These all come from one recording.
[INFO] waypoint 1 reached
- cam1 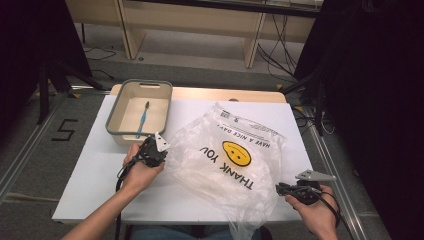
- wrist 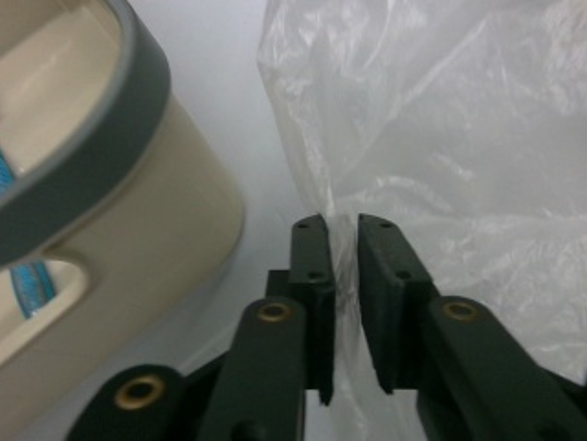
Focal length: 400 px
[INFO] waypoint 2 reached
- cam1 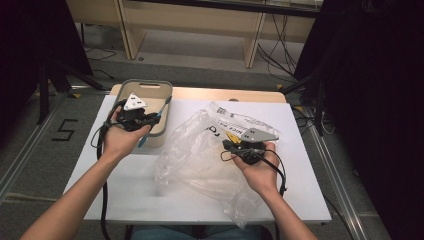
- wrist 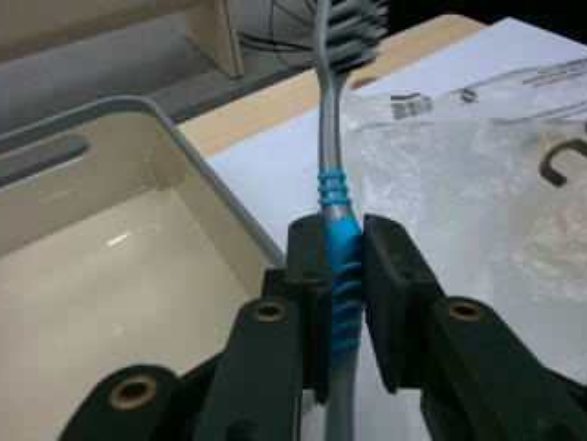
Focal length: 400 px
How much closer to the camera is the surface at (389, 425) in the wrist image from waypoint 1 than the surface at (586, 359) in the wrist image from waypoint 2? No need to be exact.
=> 13 cm
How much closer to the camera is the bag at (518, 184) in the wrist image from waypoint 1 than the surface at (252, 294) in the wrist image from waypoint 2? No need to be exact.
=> 14 cm
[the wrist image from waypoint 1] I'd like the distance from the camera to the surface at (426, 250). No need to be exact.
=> Approx. 13 cm
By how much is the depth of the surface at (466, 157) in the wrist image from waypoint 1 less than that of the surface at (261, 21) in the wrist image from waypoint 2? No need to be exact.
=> 166 cm
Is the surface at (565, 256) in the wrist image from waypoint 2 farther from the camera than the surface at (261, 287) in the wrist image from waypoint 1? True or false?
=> True
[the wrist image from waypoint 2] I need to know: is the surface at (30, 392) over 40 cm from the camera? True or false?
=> False
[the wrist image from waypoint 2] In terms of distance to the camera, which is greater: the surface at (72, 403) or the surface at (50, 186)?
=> The surface at (50, 186)
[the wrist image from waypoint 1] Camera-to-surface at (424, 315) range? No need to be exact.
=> Approx. 7 cm
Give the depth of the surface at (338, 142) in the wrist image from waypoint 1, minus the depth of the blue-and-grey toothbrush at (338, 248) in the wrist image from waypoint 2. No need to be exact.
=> 8 cm
